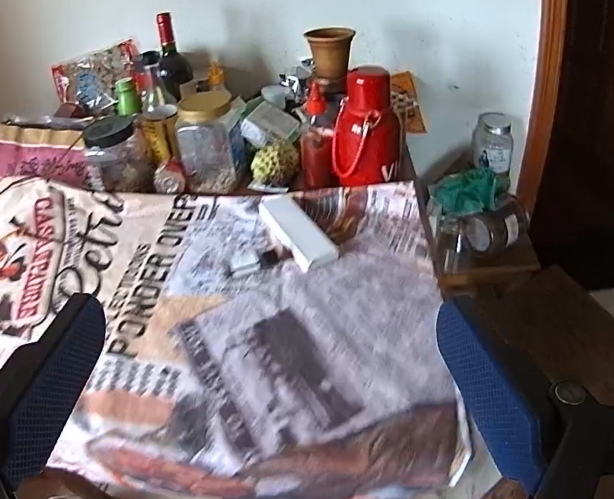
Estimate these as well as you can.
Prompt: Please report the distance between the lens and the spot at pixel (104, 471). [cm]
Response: The camera is 49.1 cm from the spot at pixel (104, 471).

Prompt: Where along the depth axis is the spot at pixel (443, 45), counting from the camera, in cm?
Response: It's about 84.4 cm away.

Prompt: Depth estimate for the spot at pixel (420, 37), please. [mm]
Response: I'd say 838 mm.

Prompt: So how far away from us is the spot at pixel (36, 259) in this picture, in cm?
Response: Estimated at 62.2 cm.

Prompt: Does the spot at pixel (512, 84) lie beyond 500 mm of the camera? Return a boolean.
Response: True

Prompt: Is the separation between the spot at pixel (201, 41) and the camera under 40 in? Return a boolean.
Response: True

